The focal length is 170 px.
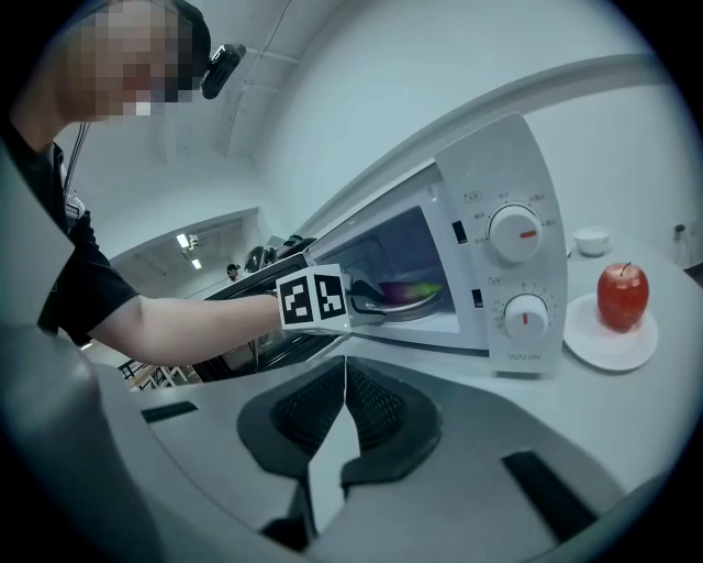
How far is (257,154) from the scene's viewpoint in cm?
202.9

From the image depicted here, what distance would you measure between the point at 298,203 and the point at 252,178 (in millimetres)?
1137

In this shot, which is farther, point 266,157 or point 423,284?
point 266,157

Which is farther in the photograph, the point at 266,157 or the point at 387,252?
the point at 266,157

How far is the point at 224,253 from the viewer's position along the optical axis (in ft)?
13.202

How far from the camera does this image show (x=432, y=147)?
90.2 cm

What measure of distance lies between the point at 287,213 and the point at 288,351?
7.171 ft

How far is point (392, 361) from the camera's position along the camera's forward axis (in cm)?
27.8

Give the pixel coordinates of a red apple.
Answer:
[623,296]

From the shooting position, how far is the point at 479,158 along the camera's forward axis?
89 mm

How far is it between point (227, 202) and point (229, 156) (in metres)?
0.872

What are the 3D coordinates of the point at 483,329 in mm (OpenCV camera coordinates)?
(170, 67, 170)

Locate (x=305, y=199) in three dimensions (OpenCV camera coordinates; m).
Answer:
(-0.494, -0.883, 1.794)

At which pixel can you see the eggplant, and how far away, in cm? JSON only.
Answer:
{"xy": [413, 290], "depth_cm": 29.7}

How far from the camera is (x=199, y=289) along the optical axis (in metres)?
3.546

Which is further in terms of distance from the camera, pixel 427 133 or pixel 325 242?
pixel 427 133

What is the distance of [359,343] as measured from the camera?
14.96 inches

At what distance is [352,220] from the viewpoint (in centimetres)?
25.0

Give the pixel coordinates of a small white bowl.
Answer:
[592, 238]

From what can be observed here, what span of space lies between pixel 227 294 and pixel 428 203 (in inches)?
15.33

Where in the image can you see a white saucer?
(609,340)
